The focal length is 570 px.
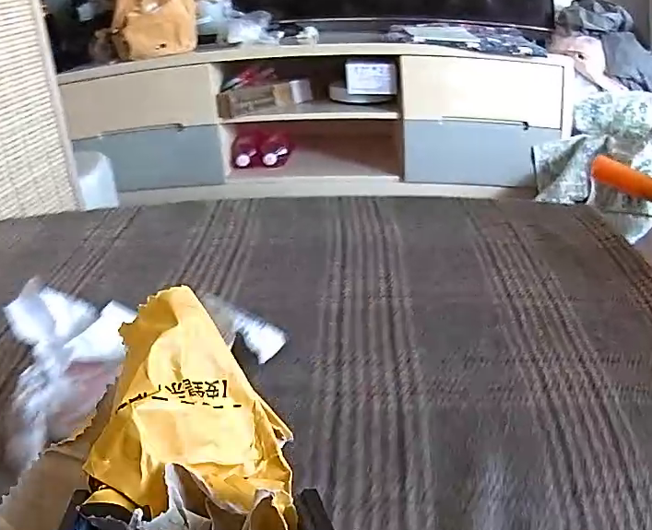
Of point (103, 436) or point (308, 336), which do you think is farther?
point (308, 336)

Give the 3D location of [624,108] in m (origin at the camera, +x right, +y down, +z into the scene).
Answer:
(0.890, -0.483, 1.457)

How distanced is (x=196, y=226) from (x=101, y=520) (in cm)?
44.2

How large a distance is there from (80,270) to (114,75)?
3.956 ft

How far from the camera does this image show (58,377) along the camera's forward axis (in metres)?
0.255

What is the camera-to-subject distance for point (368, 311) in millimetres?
380

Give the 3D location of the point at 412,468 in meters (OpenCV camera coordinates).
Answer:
(0.044, 0.093, 0.253)

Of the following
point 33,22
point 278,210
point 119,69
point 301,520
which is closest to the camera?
point 301,520

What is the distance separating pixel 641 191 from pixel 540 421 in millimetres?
282

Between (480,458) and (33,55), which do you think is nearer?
(480,458)

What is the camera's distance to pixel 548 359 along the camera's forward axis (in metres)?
0.331

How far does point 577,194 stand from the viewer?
1412mm

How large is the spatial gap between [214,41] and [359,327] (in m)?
1.461

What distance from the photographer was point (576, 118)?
149.5cm

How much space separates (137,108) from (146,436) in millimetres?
1556

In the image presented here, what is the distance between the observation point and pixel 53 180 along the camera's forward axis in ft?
3.594

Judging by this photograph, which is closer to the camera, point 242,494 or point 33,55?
point 242,494

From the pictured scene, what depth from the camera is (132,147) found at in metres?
1.551

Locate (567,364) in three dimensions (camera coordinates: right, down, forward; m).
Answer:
(0.151, 0.053, 0.325)

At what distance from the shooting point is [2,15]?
2.936 feet

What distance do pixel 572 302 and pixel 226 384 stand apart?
337 millimetres

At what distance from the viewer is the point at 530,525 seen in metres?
0.221

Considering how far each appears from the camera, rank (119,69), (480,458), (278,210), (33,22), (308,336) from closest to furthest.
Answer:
(480,458), (308,336), (278,210), (33,22), (119,69)
